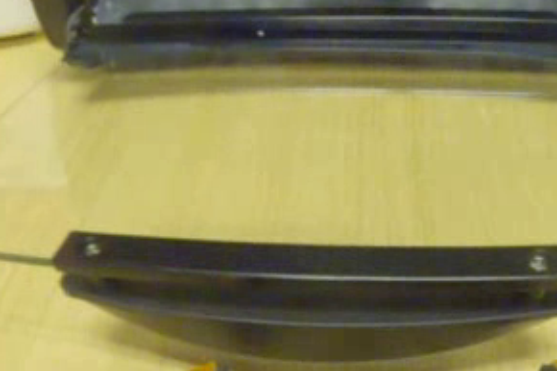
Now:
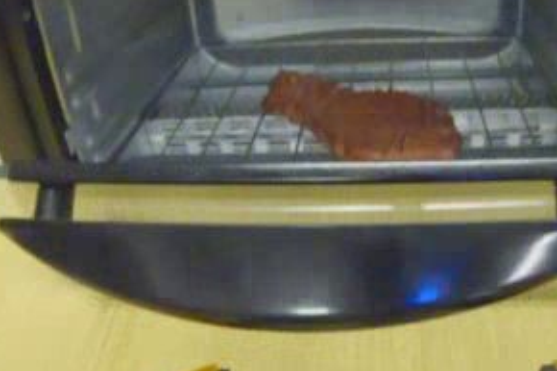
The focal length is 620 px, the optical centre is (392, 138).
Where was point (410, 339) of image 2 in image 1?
[399, 118]
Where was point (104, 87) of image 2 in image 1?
out of view
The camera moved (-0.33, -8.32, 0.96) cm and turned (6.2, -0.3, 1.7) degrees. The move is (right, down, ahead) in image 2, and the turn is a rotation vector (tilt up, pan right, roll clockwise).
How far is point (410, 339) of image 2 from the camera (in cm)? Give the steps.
In image 1: (399, 118)
Lens distortion: too large to triangulate
Estimated depth ≈ 26.3 cm
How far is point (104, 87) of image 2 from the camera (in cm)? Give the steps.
In image 1: out of view, so can't triangulate
Estimated depth ≈ 29.2 cm
